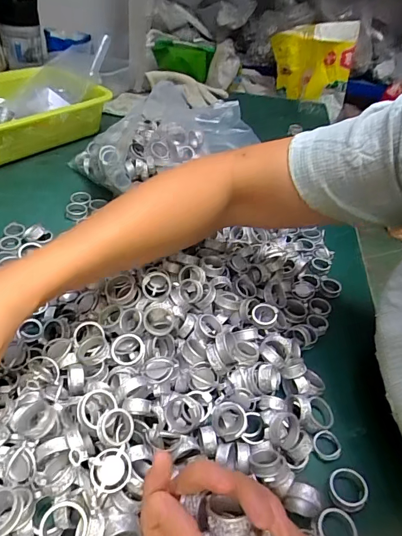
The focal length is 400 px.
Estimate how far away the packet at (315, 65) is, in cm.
157.8
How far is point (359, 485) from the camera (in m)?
0.29
